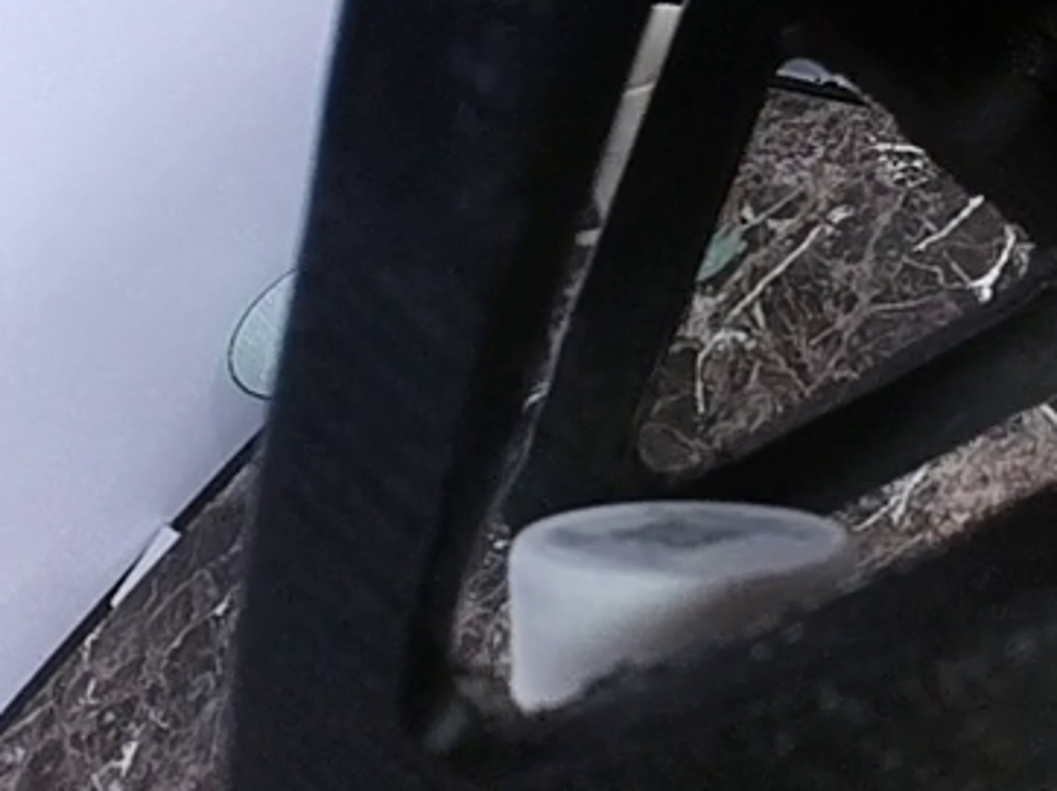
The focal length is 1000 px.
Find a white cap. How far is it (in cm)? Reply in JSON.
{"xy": [617, 588], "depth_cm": 6.3}
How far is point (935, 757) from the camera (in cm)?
3.5
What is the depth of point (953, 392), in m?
0.095
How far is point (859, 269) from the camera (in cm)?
55.1
